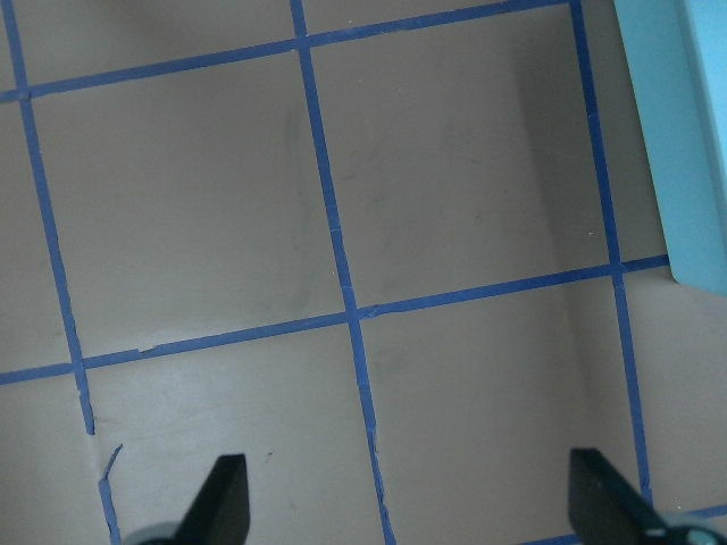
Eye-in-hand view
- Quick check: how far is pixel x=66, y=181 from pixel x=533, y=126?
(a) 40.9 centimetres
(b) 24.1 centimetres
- a
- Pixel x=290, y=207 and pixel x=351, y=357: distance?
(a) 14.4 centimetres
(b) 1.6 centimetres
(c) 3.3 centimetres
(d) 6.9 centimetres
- a
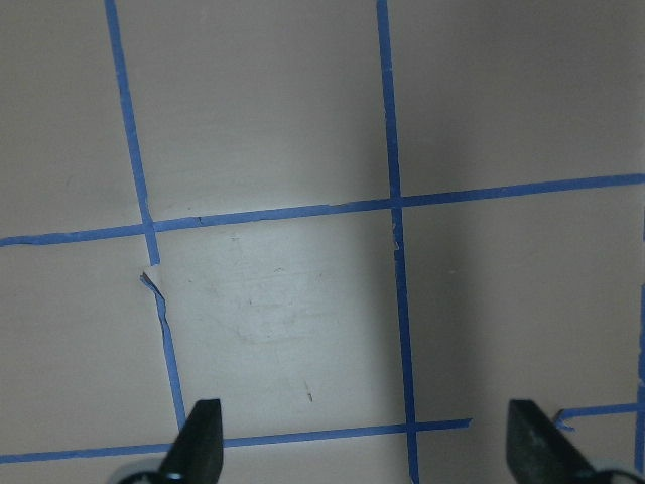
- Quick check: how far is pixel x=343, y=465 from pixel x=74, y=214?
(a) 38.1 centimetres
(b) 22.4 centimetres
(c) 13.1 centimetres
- a
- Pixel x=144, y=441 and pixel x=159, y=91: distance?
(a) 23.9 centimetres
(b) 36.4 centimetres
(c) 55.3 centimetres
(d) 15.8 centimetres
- b
